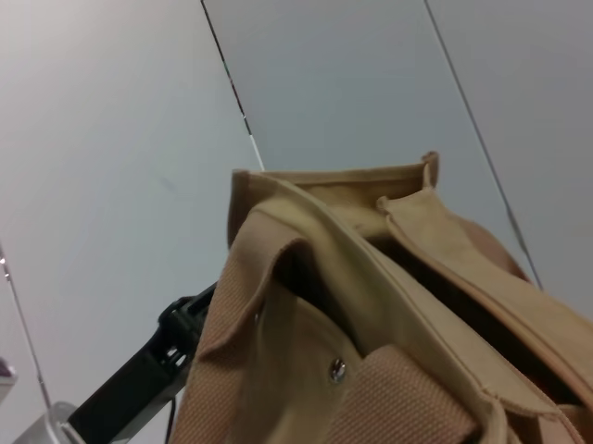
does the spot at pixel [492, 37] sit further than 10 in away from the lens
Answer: yes
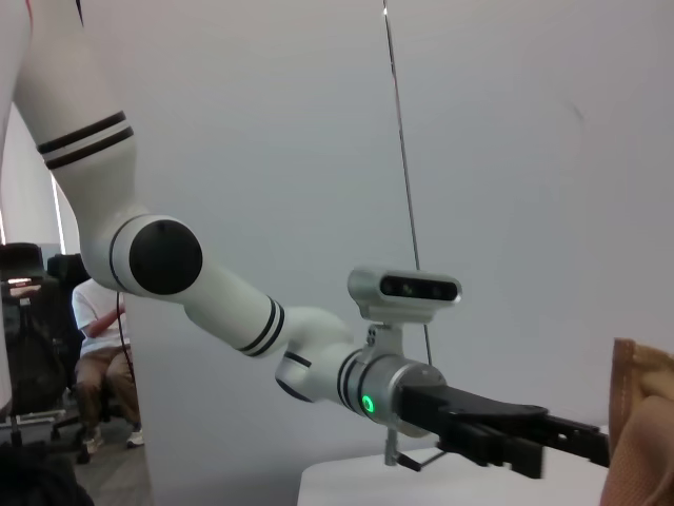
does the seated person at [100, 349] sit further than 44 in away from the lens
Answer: yes
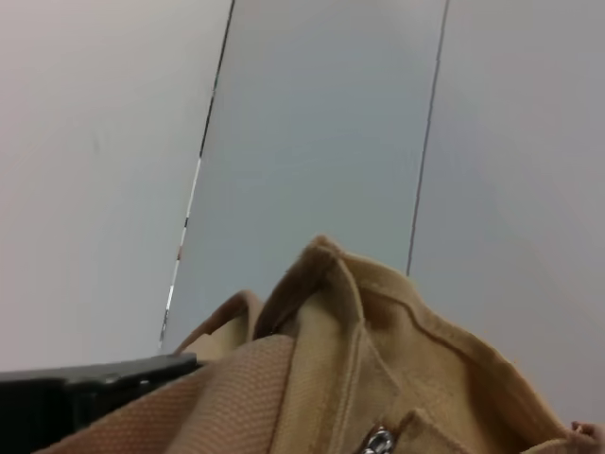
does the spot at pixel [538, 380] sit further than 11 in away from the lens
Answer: yes
